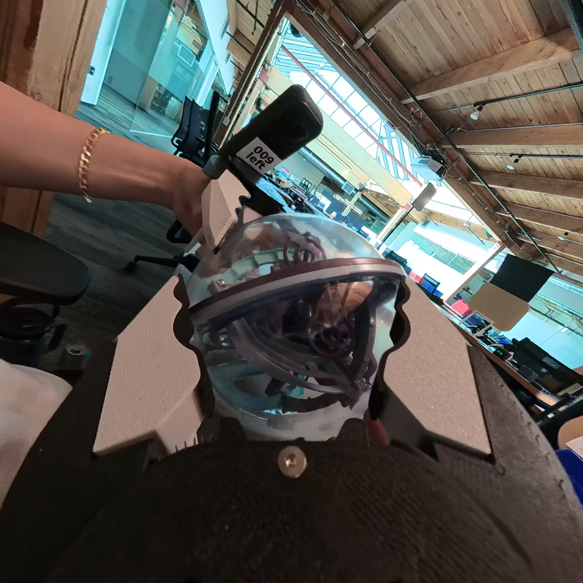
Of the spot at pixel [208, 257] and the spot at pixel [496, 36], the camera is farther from the spot at pixel [496, 36].
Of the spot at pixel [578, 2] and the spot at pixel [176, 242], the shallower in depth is the spot at pixel [176, 242].
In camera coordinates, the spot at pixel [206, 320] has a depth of 0.4 ft.
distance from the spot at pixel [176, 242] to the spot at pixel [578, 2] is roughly 10.8 ft
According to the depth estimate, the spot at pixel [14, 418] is 0.5 ft from the camera.
